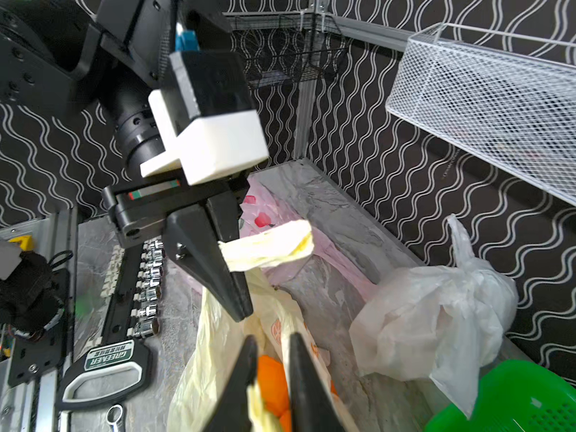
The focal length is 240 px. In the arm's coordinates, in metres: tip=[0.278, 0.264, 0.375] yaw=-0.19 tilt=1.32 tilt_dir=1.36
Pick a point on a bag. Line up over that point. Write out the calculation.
Bag: at (437, 317)
Spot straight below the gripper: below the image
Offset right in the image ~ 0.250 m
Offset up in the image ~ 0.135 m
Image right, in the arm's axes = (cos(yaw), sin(yaw)) = (cos(-0.19), sin(-0.19)) = (0.982, -0.189)
Image up, in the arm's axes = (-sin(yaw), cos(yaw)) = (0.189, 0.982)
Move = offset right * image right + offset up * image up = 0.250 * (0.982, -0.189) + 0.135 * (0.189, 0.982) = (0.271, 0.085) m
Goal = tip + move = (0.278, 0.264) + (0.271, 0.085) = (0.549, 0.349) m
Distance to move = sqrt(0.271**2 + 0.085**2) = 0.284 m
Lined up to begin with (within 0.02 m)? 0.284 >= 0.02, so no
